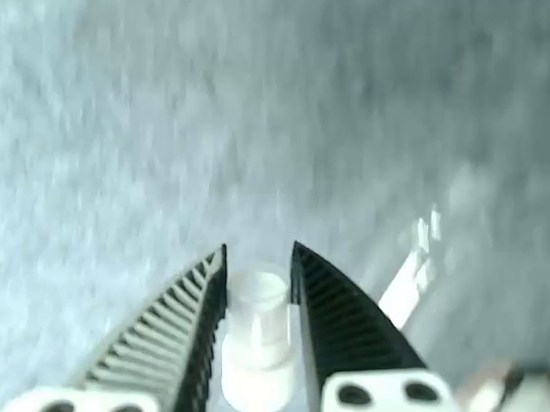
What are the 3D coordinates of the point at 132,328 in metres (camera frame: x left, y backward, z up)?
(0.033, -0.095, -0.028)

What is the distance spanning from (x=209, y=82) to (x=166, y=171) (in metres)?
0.044

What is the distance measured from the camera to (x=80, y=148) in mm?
189

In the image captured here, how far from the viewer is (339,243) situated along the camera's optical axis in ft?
0.614

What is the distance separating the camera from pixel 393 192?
17.7cm

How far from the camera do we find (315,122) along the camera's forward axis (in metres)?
0.173

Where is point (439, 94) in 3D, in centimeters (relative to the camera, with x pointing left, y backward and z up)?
(-6.6, -16.5, 4.4)

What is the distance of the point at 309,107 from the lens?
172 mm

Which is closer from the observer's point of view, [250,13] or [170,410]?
[170,410]

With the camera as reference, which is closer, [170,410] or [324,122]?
[170,410]

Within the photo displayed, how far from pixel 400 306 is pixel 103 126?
159 millimetres

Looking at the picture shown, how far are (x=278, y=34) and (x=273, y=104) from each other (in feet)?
0.090

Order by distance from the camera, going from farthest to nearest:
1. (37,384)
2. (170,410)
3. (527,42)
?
(37,384), (527,42), (170,410)

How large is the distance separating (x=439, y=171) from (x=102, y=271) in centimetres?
16.8

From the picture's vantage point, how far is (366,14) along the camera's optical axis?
0.529ft

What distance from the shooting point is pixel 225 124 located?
0.583 feet

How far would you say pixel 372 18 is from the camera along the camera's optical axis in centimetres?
16.1

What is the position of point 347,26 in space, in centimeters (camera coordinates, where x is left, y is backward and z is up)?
(-2.9, -16.3, 7.1)

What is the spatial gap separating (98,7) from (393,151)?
0.450 feet

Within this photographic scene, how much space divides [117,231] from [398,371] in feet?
0.519

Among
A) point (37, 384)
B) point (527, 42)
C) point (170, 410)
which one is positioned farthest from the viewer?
point (37, 384)

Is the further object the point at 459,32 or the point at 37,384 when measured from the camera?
the point at 37,384

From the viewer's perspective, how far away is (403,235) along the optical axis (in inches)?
7.19
